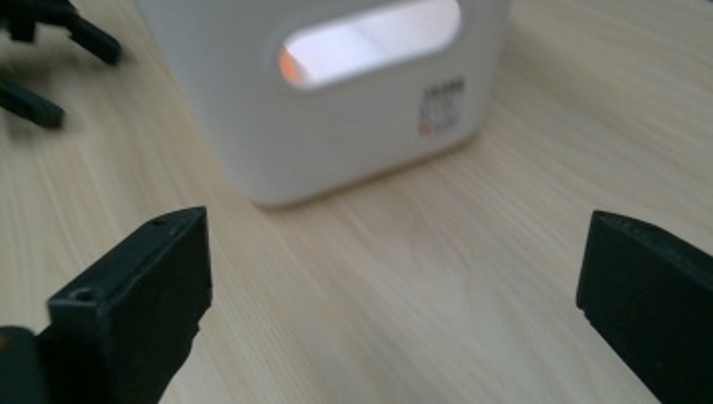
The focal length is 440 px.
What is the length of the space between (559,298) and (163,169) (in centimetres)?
25.2

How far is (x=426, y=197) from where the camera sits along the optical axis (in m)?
0.26

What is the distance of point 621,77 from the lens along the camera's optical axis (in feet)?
1.05

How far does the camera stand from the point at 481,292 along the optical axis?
222mm

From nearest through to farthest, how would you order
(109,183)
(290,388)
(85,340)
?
(85,340), (290,388), (109,183)

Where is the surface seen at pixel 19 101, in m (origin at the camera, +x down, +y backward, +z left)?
(-0.070, -0.296, 0.234)

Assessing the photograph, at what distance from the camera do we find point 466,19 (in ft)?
0.68

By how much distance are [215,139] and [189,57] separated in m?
0.05

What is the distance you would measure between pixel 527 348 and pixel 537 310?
0.068 feet

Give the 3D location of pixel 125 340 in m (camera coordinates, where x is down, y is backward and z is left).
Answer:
(0.020, -0.062, 0.033)

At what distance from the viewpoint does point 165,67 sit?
368 millimetres

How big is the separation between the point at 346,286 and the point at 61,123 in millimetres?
265

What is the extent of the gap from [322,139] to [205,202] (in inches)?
3.71

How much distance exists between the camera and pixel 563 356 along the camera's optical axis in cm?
20.0

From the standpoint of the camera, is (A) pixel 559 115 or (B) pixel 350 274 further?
(A) pixel 559 115

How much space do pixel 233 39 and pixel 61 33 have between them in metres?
0.36

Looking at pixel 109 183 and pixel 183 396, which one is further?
pixel 109 183

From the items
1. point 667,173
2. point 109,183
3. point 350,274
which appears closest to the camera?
point 350,274

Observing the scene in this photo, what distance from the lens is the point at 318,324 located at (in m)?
0.22

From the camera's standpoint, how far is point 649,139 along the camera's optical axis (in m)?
0.28

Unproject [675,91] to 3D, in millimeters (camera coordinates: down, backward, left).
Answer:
(-78, -308, -225)

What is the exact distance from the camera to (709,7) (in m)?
0.37

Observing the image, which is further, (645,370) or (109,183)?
(109,183)
